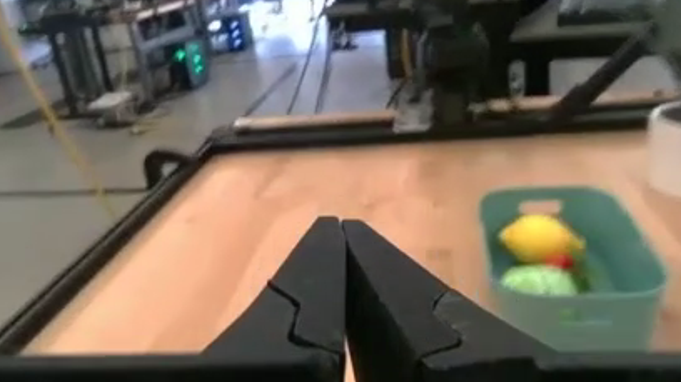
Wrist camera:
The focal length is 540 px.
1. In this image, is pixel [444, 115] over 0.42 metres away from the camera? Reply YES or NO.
YES
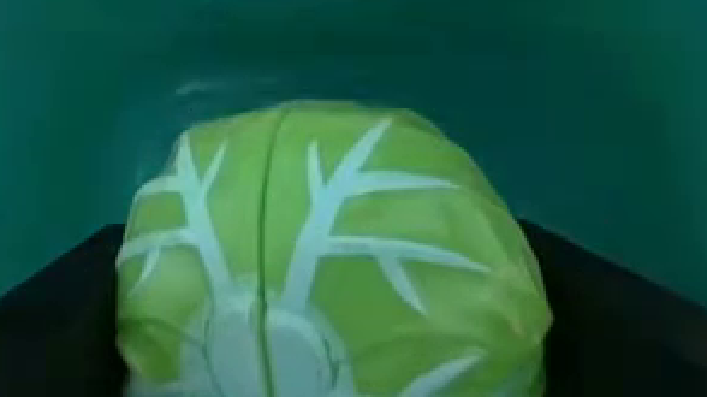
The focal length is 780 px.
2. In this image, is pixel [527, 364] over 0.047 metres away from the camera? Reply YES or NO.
YES
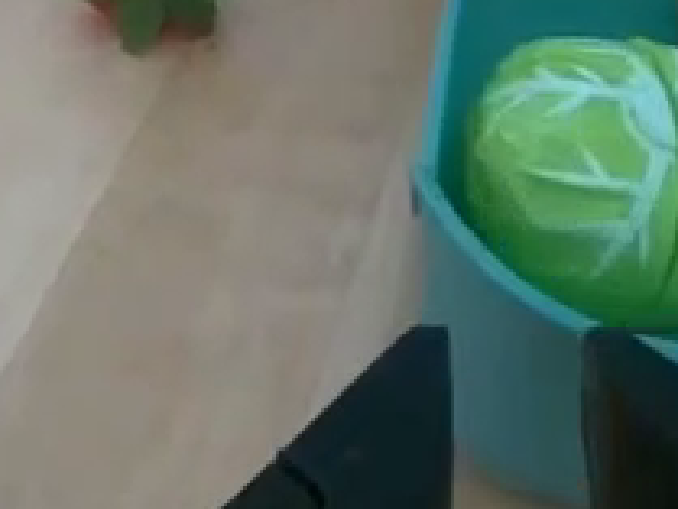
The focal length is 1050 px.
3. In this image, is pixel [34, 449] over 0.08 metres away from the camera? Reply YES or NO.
YES
